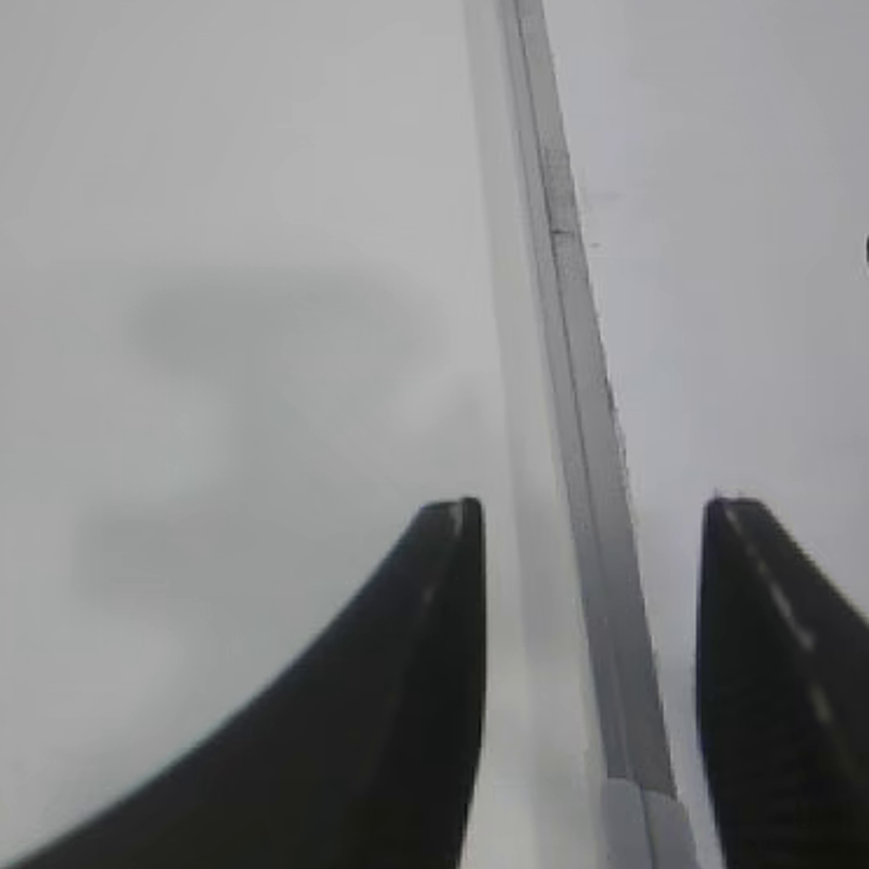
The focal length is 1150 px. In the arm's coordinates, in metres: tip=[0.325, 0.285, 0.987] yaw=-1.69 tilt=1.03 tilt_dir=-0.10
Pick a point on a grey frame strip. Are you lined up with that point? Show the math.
Grey frame strip: at (650, 844)
Where the gripper would land if lowered straight down: below the image
Offset right in the image: about 0.013 m
Offset up in the image: about 0.023 m
Image right, in the arm's axes = (cos(yaw), sin(yaw)) = (cos(-1.69), sin(-1.69)) = (-0.119, -0.993)
Image up, in the arm's axes = (-sin(yaw), cos(yaw)) = (0.993, -0.119)
Move = offset right * image right + offset up * image up = 0.013 * (-0.119, -0.993) + 0.023 * (0.993, -0.119) = (0.021, -0.016) m
New position = tip + move = (0.325, 0.285) + (0.021, -0.016) = (0.346, 0.269) m
Distance to move = sqrt(0.021^2 + (-0.016)^2) = 0.026 m
Lined up (within 0.02 m)? 0.026 >= 0.02, so no
